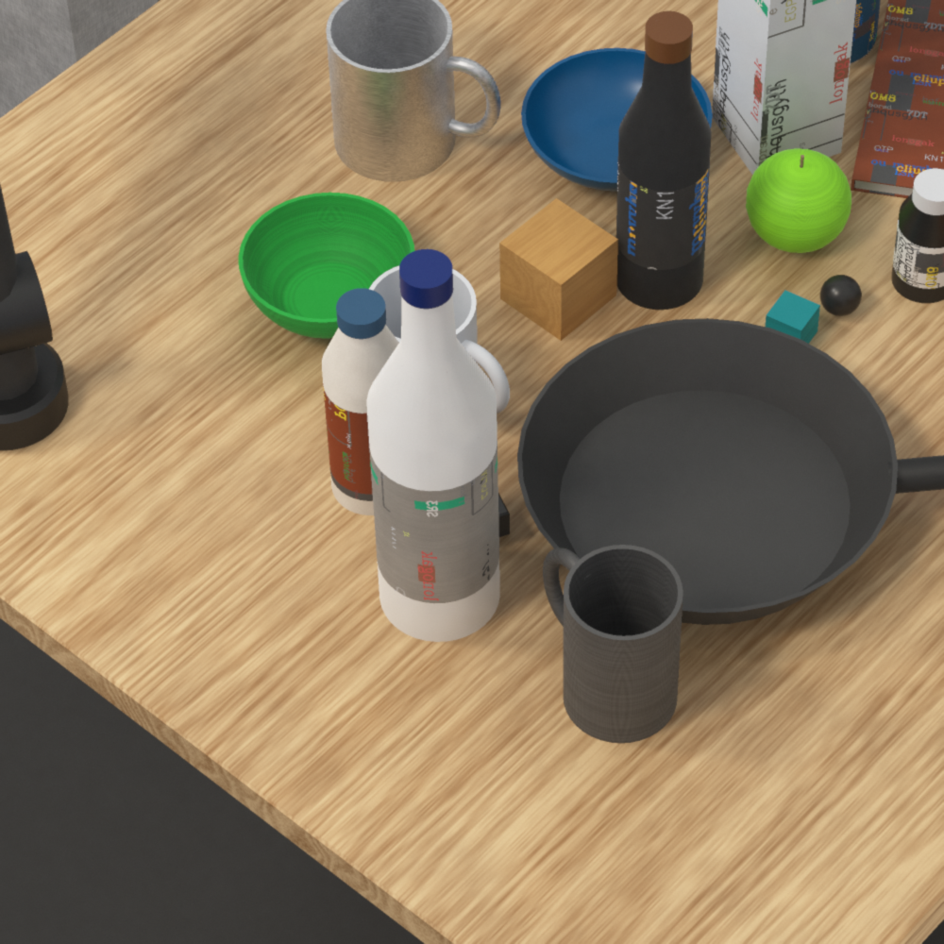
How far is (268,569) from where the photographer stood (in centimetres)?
206.0

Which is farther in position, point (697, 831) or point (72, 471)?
point (72, 471)

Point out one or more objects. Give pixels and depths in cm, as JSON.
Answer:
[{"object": "pan", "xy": [716, 462], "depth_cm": 210.3}, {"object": "ball", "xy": [840, 295], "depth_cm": 216.5}]

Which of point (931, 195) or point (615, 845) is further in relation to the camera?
point (931, 195)

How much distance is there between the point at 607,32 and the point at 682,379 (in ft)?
1.133

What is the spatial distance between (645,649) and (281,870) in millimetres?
1141

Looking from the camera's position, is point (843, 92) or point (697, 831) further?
point (843, 92)

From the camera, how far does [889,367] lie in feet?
7.075

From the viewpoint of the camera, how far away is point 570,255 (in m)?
2.150

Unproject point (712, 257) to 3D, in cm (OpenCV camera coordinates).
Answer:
(16.4, -14.7, 222.2)

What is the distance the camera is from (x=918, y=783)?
1.949 meters

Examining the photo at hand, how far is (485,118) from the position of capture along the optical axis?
2247mm

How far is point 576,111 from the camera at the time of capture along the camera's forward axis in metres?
2.303

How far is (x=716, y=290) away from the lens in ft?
7.227

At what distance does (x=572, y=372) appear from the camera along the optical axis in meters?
2.105

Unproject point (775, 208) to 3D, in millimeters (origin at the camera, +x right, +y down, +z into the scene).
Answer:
(204, -177, 2179)

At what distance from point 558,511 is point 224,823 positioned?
1.020 meters

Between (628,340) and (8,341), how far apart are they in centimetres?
40.0
